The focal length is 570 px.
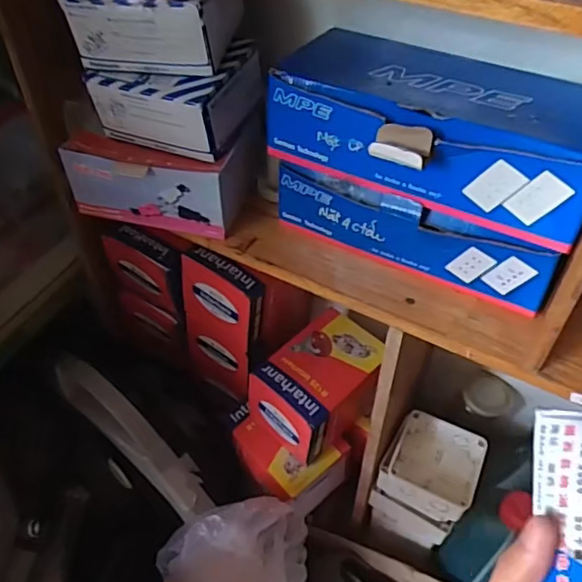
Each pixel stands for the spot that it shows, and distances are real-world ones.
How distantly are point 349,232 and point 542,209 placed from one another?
0.638 ft

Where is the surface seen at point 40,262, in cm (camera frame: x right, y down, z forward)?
(-41.9, -4.8, 95.0)

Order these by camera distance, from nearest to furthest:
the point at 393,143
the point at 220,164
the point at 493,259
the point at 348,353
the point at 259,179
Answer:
the point at 393,143
the point at 493,259
the point at 220,164
the point at 259,179
the point at 348,353

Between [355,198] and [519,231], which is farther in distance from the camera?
[355,198]

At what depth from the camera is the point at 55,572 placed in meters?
0.785

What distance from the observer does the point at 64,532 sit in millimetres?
820

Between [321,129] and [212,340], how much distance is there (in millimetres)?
417

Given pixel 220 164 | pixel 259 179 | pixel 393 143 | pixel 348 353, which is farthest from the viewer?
pixel 348 353

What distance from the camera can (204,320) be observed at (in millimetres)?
828

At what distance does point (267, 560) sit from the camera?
0.725 meters

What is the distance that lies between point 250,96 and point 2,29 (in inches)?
10.95

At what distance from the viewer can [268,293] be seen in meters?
0.747

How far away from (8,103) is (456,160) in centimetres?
73.0

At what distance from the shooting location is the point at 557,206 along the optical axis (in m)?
0.459

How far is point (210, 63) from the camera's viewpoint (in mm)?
559

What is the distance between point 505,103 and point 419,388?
442mm

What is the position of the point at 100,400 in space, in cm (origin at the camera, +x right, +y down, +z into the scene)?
(-25.9, 14.9, 77.4)

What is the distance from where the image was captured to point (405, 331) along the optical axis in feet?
1.829

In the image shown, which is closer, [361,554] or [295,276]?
[295,276]

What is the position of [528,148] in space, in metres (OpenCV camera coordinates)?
(0.185, -0.111, 0.444)

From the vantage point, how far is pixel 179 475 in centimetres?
78.0

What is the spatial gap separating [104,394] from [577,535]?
24.95 inches

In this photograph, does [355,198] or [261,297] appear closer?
[355,198]
